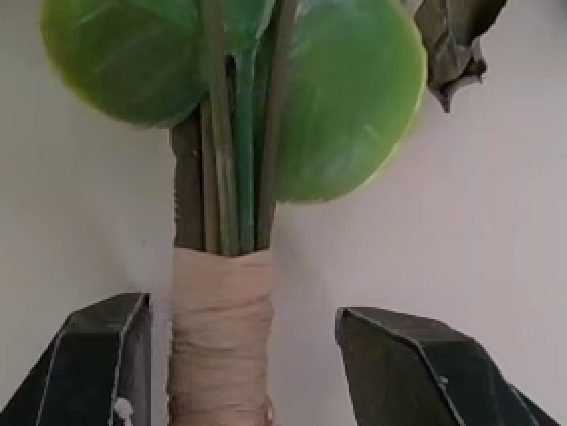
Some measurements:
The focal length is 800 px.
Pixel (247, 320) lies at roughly nine centimetres from the camera.
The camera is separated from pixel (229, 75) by nine centimetres.
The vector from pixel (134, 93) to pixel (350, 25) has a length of three centimetres.
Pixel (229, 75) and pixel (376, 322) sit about three centimetres from each other.
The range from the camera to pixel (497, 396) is eight centimetres.
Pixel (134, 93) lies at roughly nine centimetres from the camera.
